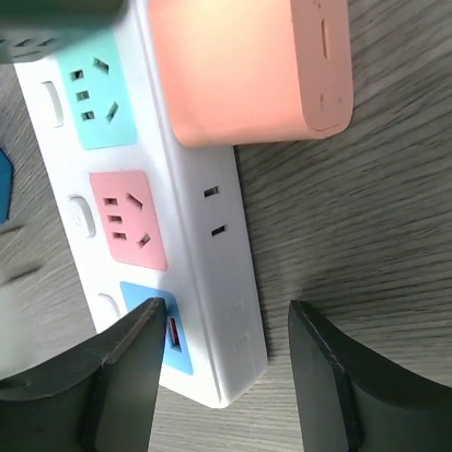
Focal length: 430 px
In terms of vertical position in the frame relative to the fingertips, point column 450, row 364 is further down.
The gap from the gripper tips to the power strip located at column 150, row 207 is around 4.4 cm.
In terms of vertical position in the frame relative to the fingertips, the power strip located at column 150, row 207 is further up.
